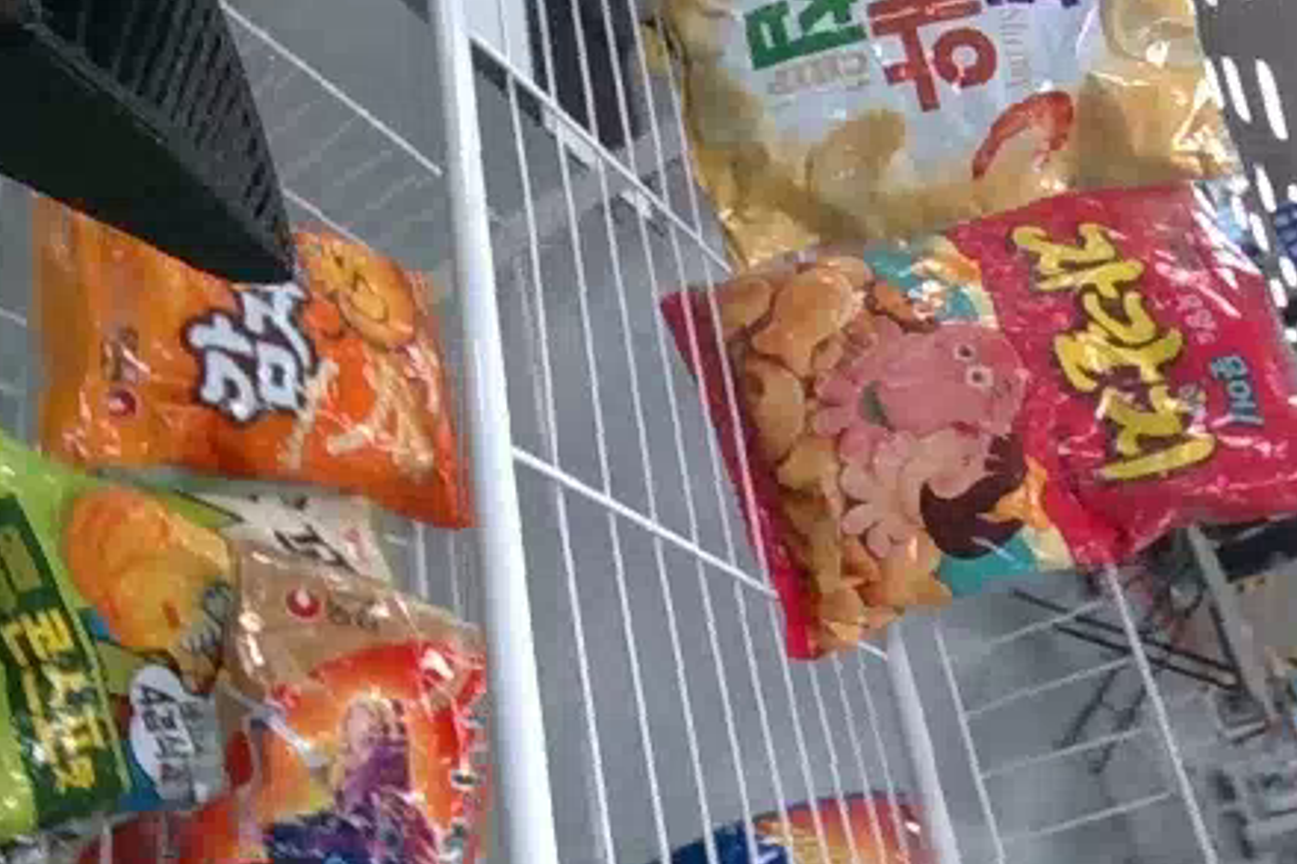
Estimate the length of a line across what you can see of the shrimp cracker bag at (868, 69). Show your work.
True size ≈ 22.8 cm
Edge pixels: (689, 105), (1189, 5)
Apparent size = sqrt((1189 - 689)^2 + (105 - 5)^2) = 510 px
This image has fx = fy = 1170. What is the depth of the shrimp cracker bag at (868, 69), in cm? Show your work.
Depth = focal length * true size / apparent size = 1170 * 22.8 / 510 = 52.3 cm
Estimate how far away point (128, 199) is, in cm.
13.0
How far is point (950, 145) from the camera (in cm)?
50.3
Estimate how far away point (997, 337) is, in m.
0.445
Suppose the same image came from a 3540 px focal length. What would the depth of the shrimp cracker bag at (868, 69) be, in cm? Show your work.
Depth = focal length * true size / apparent size = 3540 * 22.8 / 510 = 158.3 cm
